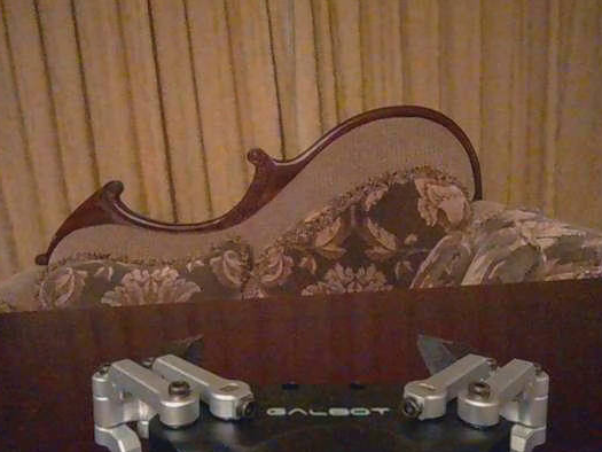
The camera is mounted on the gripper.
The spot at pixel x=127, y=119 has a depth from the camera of 7.0 ft.
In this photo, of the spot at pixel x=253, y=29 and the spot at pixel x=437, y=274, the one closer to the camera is the spot at pixel x=437, y=274.
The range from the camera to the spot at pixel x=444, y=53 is 6.9 ft.
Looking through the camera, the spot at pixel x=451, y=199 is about 4.6 ft away.
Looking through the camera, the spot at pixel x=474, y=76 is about 6.9 ft away.
